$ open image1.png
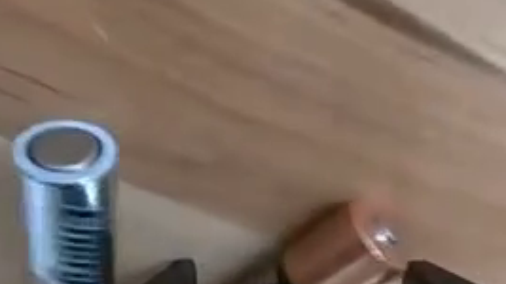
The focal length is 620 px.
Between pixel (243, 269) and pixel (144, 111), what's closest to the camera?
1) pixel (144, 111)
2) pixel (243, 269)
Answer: 1
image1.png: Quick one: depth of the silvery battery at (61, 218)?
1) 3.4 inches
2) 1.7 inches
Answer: 1
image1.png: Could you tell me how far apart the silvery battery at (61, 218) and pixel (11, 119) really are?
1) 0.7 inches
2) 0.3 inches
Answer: 1
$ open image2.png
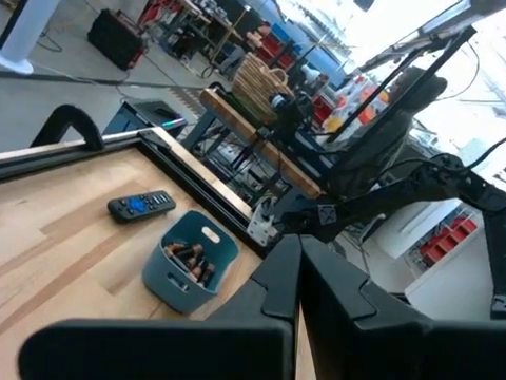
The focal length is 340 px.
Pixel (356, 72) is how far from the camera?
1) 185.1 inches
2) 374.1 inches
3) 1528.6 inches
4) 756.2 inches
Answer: 1
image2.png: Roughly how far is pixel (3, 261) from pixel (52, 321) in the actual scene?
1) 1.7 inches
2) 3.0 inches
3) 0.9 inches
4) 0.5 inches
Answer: 2
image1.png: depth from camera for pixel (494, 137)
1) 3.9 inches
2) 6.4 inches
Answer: 1
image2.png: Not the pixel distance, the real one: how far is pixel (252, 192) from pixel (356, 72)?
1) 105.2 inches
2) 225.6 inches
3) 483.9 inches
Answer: 1
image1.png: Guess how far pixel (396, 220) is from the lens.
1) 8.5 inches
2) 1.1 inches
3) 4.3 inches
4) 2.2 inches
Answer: 3
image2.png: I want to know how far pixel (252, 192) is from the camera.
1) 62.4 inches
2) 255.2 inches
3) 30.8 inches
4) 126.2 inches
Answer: 4
